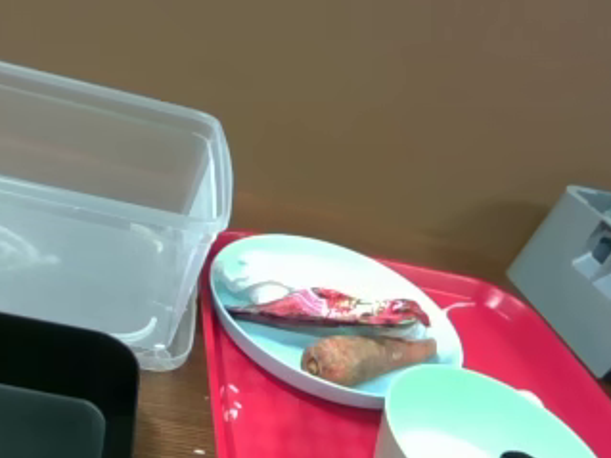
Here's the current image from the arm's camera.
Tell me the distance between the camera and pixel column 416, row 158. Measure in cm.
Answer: From the viewpoint of this photo, pixel column 416, row 158 is 65.1 cm away.
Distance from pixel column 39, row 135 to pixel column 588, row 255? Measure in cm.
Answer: The direct distance between pixel column 588, row 255 and pixel column 39, row 135 works out to 47.2 cm.
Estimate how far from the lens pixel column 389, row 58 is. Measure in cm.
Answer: In camera coordinates, pixel column 389, row 58 has a depth of 59.9 cm.
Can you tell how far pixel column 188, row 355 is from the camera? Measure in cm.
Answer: The camera depth at pixel column 188, row 355 is 37.9 cm.
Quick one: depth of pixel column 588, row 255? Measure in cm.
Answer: From the viewpoint of this photo, pixel column 588, row 255 is 58.5 cm away.
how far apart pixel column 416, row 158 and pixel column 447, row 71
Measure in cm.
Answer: Pixel column 416, row 158 and pixel column 447, row 71 sit about 8.6 cm from each other.
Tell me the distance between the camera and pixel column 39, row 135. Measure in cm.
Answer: Judging by eye, pixel column 39, row 135 is 45.1 cm from the camera.
